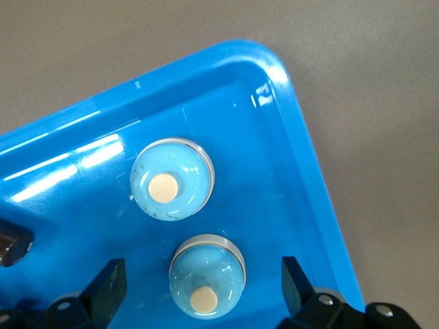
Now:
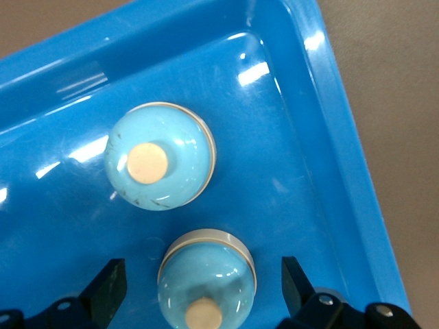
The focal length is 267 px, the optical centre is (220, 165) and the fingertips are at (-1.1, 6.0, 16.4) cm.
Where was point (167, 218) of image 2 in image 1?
[177, 225]
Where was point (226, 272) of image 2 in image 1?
[221, 268]
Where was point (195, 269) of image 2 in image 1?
[198, 265]
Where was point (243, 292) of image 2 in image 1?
[234, 284]
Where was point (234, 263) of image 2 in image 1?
[228, 261]
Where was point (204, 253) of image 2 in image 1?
[205, 253]
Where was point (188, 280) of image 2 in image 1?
[193, 273]
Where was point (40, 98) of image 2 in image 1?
[82, 135]
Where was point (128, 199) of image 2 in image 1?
[148, 212]
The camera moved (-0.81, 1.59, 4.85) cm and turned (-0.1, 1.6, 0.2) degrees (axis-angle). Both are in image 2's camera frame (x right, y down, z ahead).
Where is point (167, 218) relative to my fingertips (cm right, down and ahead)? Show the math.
In image 1: (177, 225)
Lens distortion: small
Without the rotation = (177, 225) rotated by (0.1, -1.6, -0.2) degrees = (170, 225)
Disparity in y = 225 - 218 = 7 px, too small to triangulate
Depth ≈ 18.0 cm
Right of the camera = (x - centre x) * depth / focal length = (167 - 220) * 18.0 / 267 = -3.6 cm
Down from the camera = (y - centre y) * depth / focal length = (218 - 165) * 18.0 / 267 = 3.6 cm
From the fingertips = (right, down, depth) - fingertips = (-3.6, 3.6, 18.0) - (-1.1, 6.0, 16.4) = (-2.5, -2.4, 1.6) cm
Between the fingers? no
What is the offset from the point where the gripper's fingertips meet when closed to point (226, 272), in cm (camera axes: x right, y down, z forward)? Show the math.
In image 1: (221, 268)
Lens distortion: small
Without the rotation = (221, 268) rotated by (0.1, -1.6, -0.2) degrees = (214, 268)
Disparity in x = 214 - 226 = -12 px
Pixels from centre = 214 - 220 = -6 px
Depth = (focal length * move right - pixels from centre * move ahead) / disparity = (267 * (-0.81) - (-6) * 4.85) / (-12) = (-216.27 - (-29.1)) / (-12) = -187.17 / (-12) = 15.6 cm
Right of the camera = (x - centre x) * depth / focal length = (226 - 220) * 15.6 / 267 = 0.4 cm
Down from the camera = (y - centre y) * depth / focal length = (272 - 165) * 15.6 / 267 = 6.3 cm
From the fingertips = (right, down, depth) - fingertips = (0.4, 6.3, 15.6) - (-1.1, 6.0, 16.4) = (1.5, 0.3, -0.8) cm
Between the fingers? yes
